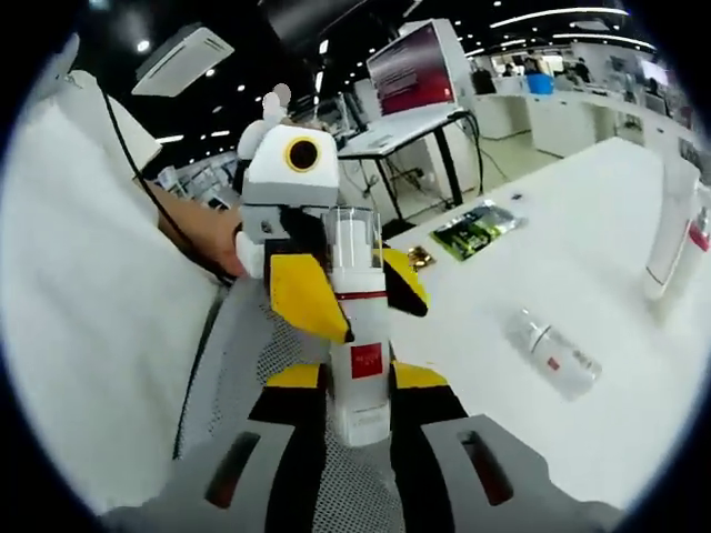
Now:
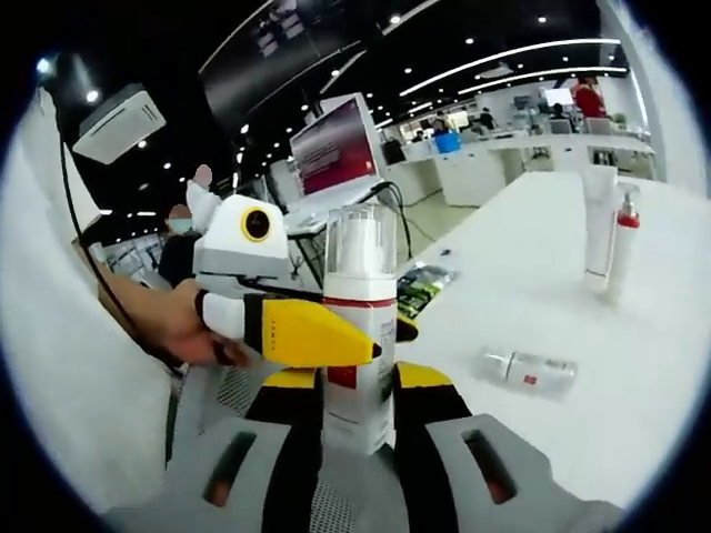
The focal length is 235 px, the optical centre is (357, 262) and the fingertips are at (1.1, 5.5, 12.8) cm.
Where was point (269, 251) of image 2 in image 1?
[316, 180]
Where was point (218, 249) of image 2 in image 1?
[259, 181]
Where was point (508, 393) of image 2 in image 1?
[529, 369]
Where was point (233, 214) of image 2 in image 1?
[277, 146]
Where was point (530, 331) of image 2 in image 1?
[572, 311]
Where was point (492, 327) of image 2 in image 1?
[539, 290]
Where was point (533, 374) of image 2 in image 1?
[558, 360]
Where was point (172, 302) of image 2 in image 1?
[221, 226]
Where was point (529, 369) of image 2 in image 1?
[556, 351]
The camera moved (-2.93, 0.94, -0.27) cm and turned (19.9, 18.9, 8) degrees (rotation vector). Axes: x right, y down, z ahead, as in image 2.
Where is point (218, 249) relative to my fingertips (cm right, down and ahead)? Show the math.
Match in image 1: (259, 181)
Lens distortion: too large to triangulate
Depth ≈ 14.8 cm
Right of the camera ≈ -10.0 cm
Down from the camera ≈ -0.9 cm
From the fingertips = (right, down, depth) - fingertips = (-10.0, -0.9, 14.8) - (1.1, 5.5, 12.8) = (-11.1, -6.4, 2.0) cm
Would closing now pinch that exact spot? no
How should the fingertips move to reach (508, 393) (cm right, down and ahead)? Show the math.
Match in image 1: (529, 369)
Lens distortion: too large to triangulate
Depth ≈ 18.5 cm
Right of the camera ≈ 16.2 cm
Down from the camera ≈ 14.2 cm
From the fingertips = (right, down, depth) - fingertips = (16.2, 14.2, 18.5) - (1.1, 5.5, 12.8) = (15.1, 8.7, 5.7) cm
Would closing now pinch that exact spot? no
